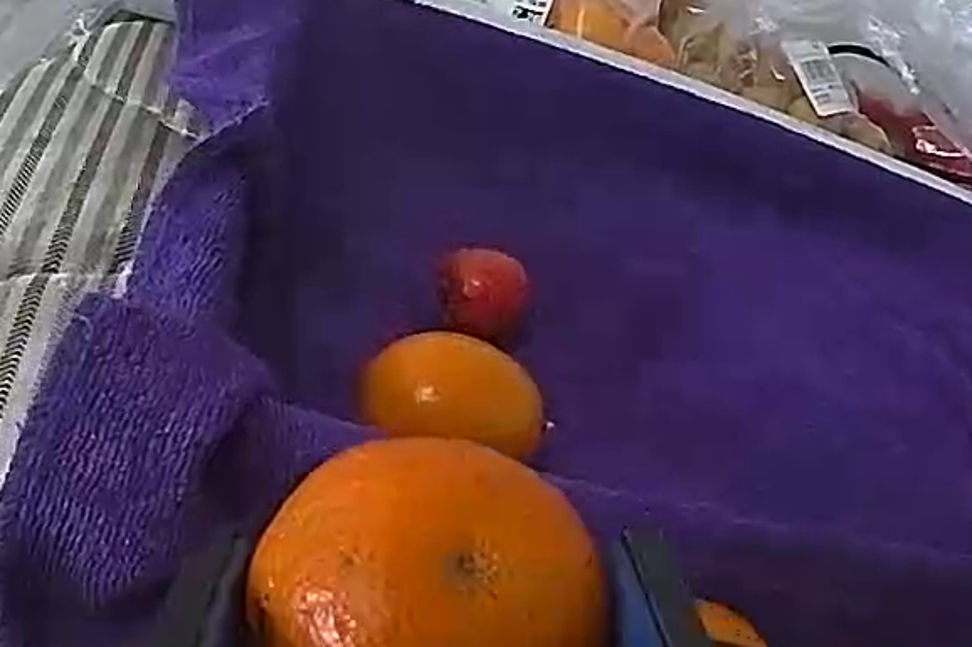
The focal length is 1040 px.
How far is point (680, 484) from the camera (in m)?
0.23
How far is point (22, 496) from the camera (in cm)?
14.1
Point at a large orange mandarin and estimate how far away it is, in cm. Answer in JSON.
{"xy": [429, 625], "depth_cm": 10.1}
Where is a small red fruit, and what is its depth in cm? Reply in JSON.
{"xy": [476, 284], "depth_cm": 24.2}
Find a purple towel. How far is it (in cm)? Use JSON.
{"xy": [776, 345], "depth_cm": 29.5}
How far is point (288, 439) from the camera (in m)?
0.16
